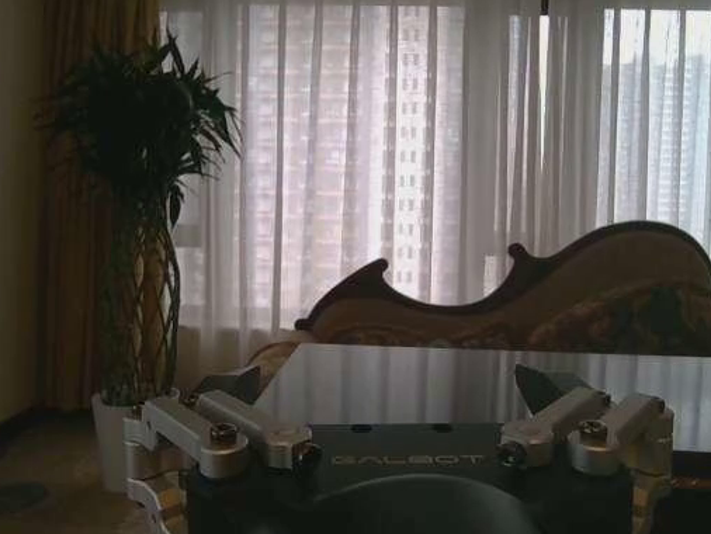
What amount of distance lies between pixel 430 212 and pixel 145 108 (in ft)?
4.689

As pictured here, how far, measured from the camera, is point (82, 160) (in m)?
2.036

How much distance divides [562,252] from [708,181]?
3.702 feet

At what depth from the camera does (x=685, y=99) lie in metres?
2.707

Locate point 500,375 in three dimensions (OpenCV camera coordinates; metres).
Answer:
(0.219, 0.164, 0.837)

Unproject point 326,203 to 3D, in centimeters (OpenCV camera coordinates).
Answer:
(-14.6, -32.5, 279.9)

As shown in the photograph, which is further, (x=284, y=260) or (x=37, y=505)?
(x=284, y=260)

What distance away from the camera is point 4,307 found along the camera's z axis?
8.251 feet

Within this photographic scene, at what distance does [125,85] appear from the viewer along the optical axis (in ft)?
6.357

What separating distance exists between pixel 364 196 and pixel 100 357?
1.511 meters

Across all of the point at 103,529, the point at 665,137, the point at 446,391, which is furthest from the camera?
the point at 665,137

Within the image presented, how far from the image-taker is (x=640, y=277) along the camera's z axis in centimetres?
209.5

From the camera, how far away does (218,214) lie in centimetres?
284.2

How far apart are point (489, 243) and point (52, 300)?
2.170 m

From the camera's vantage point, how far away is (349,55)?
8.987 feet

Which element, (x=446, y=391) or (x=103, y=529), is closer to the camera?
(x=446, y=391)

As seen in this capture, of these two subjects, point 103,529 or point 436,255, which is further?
point 436,255

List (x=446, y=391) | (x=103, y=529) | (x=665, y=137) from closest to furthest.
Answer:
(x=446, y=391) → (x=103, y=529) → (x=665, y=137)

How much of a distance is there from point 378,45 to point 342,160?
60.4 cm

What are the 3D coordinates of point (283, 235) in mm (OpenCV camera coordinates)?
(-369, -162, 2819)

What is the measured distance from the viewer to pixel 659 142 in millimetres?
2732

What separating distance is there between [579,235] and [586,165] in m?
0.358

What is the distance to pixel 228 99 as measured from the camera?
9.087 feet
